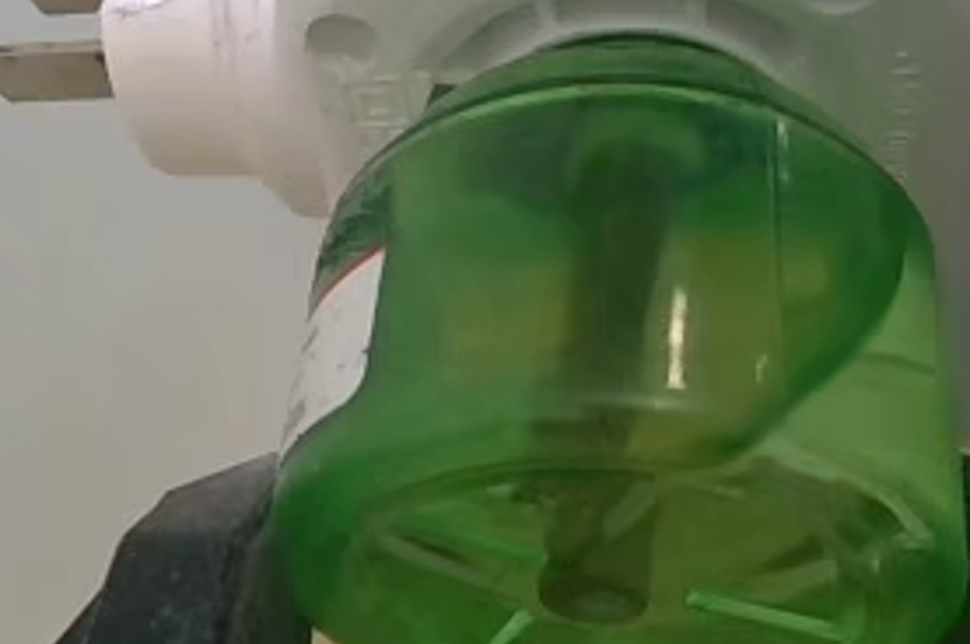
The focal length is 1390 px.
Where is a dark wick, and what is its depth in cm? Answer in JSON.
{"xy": [614, 439], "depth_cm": 6.9}
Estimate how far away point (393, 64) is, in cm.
9.4
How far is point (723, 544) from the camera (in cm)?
7.5
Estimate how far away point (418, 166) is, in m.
0.08
